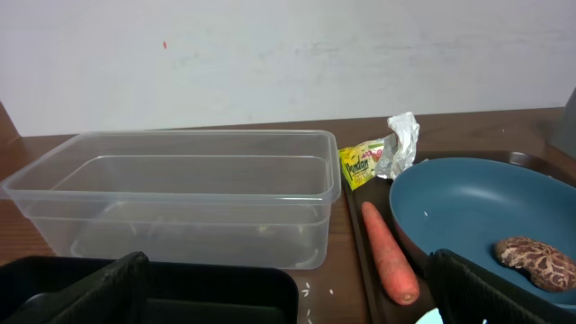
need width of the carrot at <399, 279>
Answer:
2.5 cm
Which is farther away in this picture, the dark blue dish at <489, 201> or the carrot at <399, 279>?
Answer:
the dark blue dish
